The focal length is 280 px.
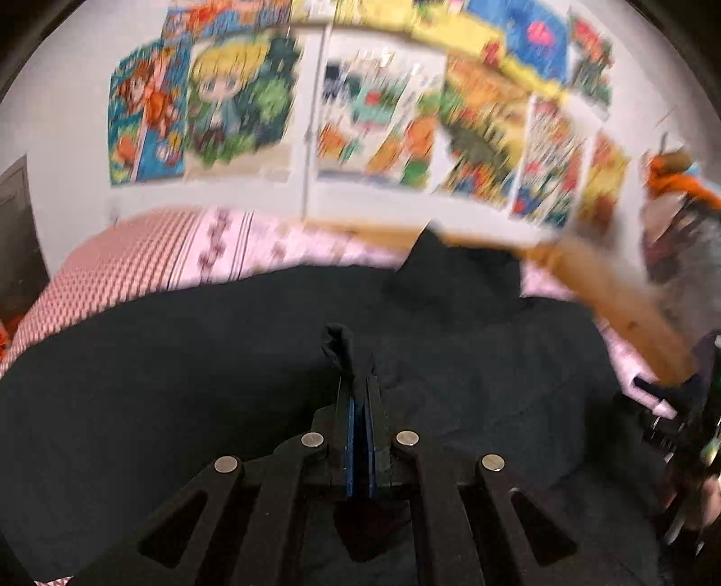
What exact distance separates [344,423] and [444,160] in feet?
2.190

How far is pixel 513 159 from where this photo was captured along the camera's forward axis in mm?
569

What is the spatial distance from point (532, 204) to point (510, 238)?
5.06 inches

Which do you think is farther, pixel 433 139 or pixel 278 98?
pixel 433 139

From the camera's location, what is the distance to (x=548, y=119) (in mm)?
488

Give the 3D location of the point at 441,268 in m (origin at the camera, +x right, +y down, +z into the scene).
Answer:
(0.119, -0.062, 0.371)

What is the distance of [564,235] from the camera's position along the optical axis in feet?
2.271

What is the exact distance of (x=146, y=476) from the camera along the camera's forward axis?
0.286 feet

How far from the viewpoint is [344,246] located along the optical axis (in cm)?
42.7

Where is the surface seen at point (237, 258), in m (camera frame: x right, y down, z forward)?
(-0.139, -0.065, 0.301)

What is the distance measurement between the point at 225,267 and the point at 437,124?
0.556 meters

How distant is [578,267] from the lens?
2.026 feet

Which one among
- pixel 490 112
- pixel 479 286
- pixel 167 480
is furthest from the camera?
pixel 490 112

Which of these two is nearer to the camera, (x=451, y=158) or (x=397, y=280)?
(x=397, y=280)

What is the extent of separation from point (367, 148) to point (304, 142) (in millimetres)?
138

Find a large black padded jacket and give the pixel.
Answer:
(180, 406)

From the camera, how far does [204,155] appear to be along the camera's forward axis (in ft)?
1.573

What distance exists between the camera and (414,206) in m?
0.637
